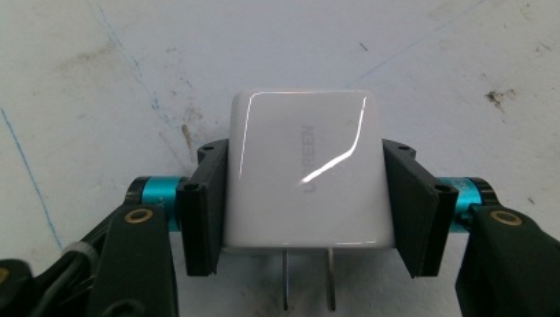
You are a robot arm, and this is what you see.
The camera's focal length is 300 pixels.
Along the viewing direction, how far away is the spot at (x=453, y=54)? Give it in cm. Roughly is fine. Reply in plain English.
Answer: The depth of the spot at (x=453, y=54) is 13 cm.
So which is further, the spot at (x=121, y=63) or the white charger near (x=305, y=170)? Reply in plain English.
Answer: Given the spot at (x=121, y=63) and the white charger near (x=305, y=170), the farther one from the lens is the spot at (x=121, y=63).
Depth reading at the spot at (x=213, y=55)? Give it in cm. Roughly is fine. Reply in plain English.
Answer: The depth of the spot at (x=213, y=55) is 13 cm.
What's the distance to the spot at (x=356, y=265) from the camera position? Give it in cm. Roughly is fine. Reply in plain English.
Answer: Measured from the camera, the spot at (x=356, y=265) is 10 cm away.
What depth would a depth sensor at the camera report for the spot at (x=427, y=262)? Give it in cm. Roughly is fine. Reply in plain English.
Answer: The distance from the camera to the spot at (x=427, y=262) comes out to 7 cm.
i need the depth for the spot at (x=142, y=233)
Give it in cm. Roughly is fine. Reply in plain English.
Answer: From the viewpoint of this photo, the spot at (x=142, y=233) is 6 cm away.
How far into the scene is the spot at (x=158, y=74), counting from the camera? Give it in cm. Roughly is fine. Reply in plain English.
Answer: The spot at (x=158, y=74) appears at a camera distance of 13 cm.
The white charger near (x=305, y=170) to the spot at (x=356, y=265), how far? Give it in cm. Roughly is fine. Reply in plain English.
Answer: The direct distance between the white charger near (x=305, y=170) and the spot at (x=356, y=265) works out to 5 cm.
